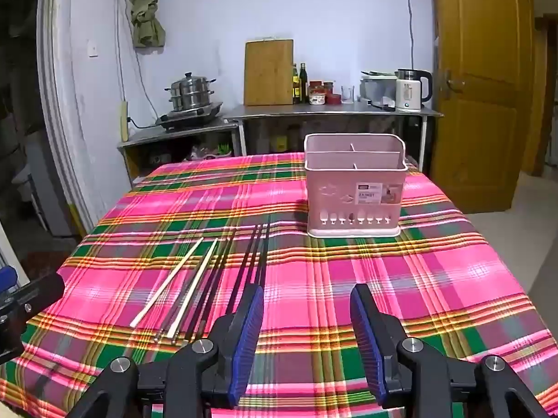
- If I poke the kettle on its right side, will it slide toward the centre of the photo?
1: no
2: yes
- 2
- For someone facing the lens head-on, which arm, left or right, could reach the kettle without crossing their body?
1: right
2: left
- 2
